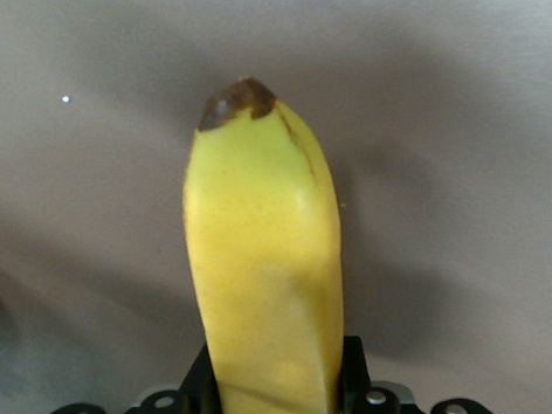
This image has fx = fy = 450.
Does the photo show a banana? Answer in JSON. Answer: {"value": true}
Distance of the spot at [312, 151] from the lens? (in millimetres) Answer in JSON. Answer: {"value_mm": 99}
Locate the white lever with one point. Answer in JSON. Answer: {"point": null}
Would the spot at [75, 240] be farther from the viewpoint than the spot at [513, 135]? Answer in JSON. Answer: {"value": true}
